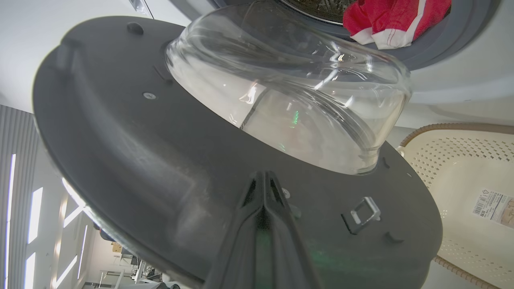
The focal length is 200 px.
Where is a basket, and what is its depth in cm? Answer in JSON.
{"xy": [457, 153], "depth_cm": 41.9}
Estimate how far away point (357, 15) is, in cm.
32.5
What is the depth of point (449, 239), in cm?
37.4
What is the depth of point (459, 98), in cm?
27.5
